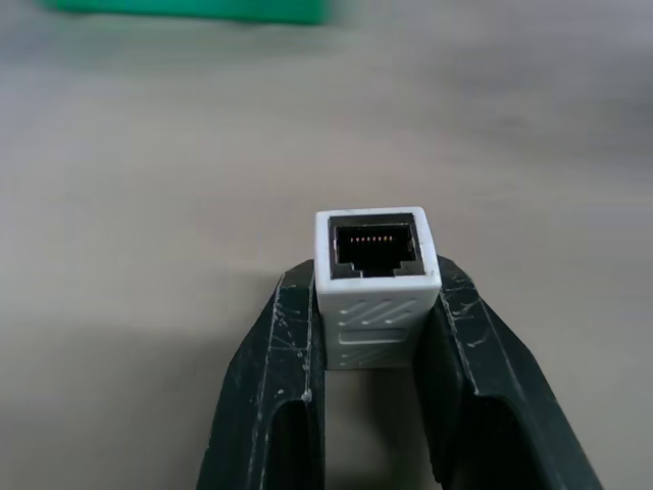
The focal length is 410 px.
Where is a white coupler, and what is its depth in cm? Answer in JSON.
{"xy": [377, 296], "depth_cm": 7.0}
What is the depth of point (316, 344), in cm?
6.8
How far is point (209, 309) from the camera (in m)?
0.097
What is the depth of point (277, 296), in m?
0.073
